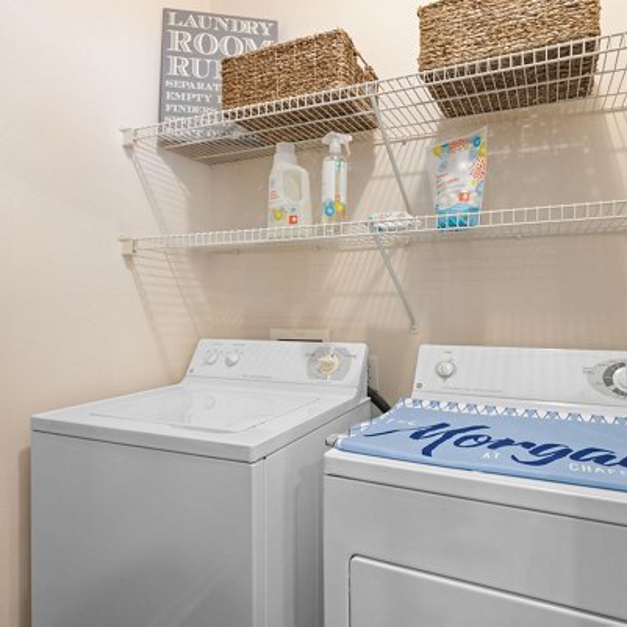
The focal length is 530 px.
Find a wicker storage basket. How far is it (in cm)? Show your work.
Pixel: (300, 80)
Endpoints: (221, 88), (376, 78)
Size in pixels = √((376 − 221)² + (88 − 78)²) = 155 px
Physical size ≈ 36.5 cm
Depth = focal length × physical size ÷ size in pixels = 530 × 36.5 ÷ 155 = 124.8 cm
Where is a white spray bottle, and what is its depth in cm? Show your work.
Pixel: (335, 179)
Endpoints: (333, 222), (336, 133)
Size in pixels = √((336 − 333)² + (222 − 133)²) = 89 px
Physical size ≈ 21.1 cm
Depth = focal length × physical size ÷ size in pixels = 530 × 21.1 ÷ 89 = 125.7 cm
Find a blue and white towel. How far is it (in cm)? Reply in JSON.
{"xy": [565, 449], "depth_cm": 83.7}
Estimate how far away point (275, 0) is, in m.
1.540
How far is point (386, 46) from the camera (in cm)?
139.2
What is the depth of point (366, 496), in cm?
79.5
